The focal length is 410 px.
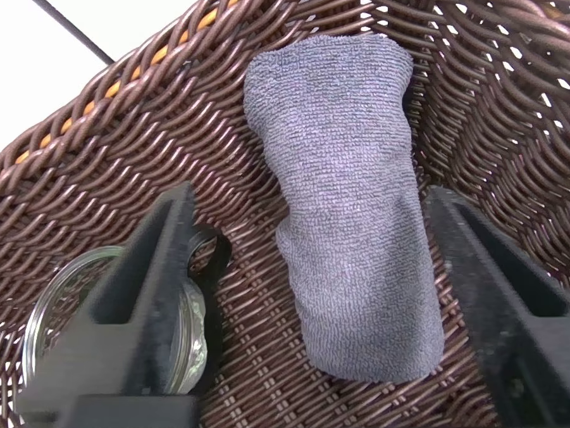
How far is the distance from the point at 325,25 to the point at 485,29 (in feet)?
0.189

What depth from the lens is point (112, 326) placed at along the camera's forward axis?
7.7cm

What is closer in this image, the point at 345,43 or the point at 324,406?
the point at 345,43

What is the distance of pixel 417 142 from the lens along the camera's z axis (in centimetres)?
19.3

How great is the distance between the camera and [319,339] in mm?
150

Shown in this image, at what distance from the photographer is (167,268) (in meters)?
0.095

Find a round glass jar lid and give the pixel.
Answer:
(59, 310)

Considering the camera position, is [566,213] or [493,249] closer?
[493,249]

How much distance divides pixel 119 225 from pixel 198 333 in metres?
0.065

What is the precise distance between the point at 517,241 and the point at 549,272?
0.016m

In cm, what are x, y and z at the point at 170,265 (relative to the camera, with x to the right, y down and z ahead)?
(-2.7, 1.2, 9.7)

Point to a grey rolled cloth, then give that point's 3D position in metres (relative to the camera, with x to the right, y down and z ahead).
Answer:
[347, 216], at (0.021, 0.001, 0.139)

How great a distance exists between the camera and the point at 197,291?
17.1 cm

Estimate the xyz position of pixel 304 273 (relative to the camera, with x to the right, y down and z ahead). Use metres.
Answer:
(0.007, 0.021, 0.147)

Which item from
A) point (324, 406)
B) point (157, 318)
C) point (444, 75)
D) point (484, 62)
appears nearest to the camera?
point (157, 318)

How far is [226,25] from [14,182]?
0.305 ft

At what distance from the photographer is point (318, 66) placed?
0.143 m

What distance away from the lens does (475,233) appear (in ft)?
0.356

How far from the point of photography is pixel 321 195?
0.139 meters
